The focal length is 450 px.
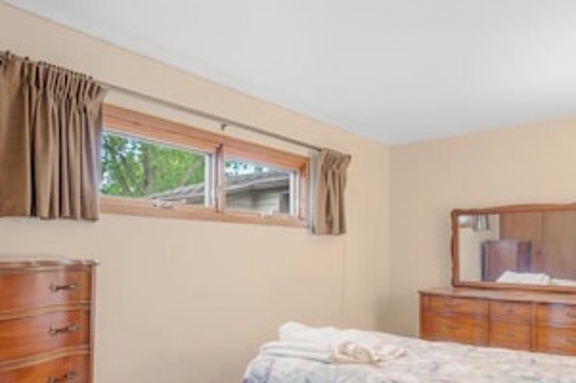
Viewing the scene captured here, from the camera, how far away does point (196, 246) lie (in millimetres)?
2980

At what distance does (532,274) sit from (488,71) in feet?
6.61

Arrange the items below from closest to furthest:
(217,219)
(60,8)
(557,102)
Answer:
1. (60,8)
2. (217,219)
3. (557,102)

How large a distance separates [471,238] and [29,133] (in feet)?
13.2

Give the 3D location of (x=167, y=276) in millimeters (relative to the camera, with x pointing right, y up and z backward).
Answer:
(-791, -551, -2763)

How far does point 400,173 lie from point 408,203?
35cm

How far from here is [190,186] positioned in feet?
10.3

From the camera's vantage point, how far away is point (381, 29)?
2662 millimetres

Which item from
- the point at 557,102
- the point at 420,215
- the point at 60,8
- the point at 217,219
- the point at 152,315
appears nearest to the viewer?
the point at 60,8

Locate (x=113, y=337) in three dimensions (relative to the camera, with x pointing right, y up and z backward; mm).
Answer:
(-1016, -848, -2404)

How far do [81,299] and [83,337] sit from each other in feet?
0.54

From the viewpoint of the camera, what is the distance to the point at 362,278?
15.3ft

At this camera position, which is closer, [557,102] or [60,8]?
[60,8]

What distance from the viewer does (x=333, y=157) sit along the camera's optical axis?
166 inches

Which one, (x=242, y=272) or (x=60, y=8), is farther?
(x=242, y=272)

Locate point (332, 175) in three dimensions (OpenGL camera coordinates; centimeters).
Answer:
(33, 12, -418)

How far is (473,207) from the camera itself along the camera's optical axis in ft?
15.5

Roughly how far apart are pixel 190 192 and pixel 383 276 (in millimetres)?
2685

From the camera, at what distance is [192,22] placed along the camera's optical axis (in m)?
2.41

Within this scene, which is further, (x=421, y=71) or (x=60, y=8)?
(x=421, y=71)

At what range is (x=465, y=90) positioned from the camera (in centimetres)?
367

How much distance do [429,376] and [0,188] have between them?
226 cm

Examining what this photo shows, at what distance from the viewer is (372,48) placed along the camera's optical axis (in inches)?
114
